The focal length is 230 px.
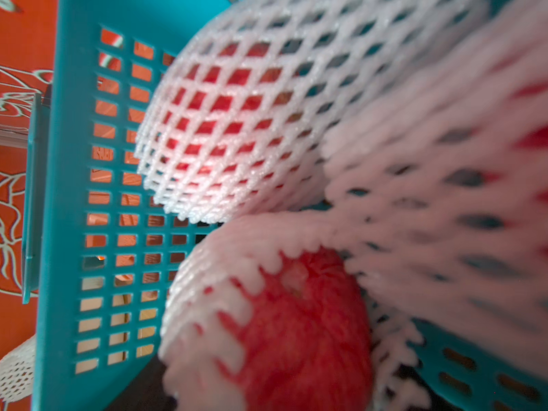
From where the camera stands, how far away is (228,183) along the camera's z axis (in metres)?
0.09

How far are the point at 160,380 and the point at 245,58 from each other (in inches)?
3.56

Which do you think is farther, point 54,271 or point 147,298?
point 147,298

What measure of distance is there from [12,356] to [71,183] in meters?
0.37

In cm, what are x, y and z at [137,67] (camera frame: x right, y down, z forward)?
(-8.1, -7.6, 13.5)

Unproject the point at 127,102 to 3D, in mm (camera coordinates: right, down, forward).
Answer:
(-80, -52, 125)

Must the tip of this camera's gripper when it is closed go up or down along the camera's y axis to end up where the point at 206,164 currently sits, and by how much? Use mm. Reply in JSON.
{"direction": "up", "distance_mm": 63}

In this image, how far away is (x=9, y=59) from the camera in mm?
276

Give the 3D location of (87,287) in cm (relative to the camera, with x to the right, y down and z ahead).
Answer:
(-10.2, 4.2, 12.9)

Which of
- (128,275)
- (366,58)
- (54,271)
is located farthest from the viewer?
(128,275)

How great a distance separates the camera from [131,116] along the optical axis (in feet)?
0.43

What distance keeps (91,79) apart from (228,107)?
0.09 metres

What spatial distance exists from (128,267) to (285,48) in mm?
135

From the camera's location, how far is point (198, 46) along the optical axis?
8.1 centimetres

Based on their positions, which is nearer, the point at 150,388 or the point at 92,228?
the point at 150,388

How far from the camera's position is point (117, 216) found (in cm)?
13.0

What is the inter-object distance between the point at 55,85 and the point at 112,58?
1.18 inches

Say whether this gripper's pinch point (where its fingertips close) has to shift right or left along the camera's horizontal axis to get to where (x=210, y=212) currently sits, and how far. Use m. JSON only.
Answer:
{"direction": "left", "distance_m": 0.031}

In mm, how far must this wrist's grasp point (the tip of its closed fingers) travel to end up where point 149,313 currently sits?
96

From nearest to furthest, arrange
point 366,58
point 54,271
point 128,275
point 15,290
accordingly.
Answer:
point 366,58 → point 54,271 → point 128,275 → point 15,290

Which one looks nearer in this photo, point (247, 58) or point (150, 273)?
point (247, 58)

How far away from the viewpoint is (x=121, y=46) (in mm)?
124

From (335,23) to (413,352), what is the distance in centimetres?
10.0

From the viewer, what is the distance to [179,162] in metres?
0.09

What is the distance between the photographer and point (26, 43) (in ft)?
0.83

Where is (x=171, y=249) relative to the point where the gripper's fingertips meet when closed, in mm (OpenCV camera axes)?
(-67, -23, 51)

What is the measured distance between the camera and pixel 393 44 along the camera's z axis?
6.2 centimetres
